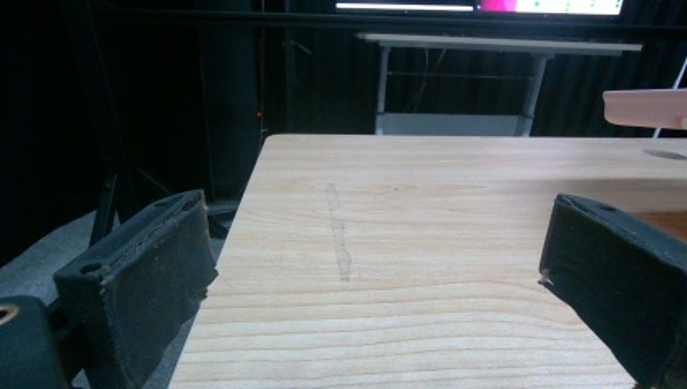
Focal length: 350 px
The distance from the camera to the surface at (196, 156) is forty-five inches.
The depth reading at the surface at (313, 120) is forty-five inches.
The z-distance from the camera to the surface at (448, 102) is forty-seven inches.
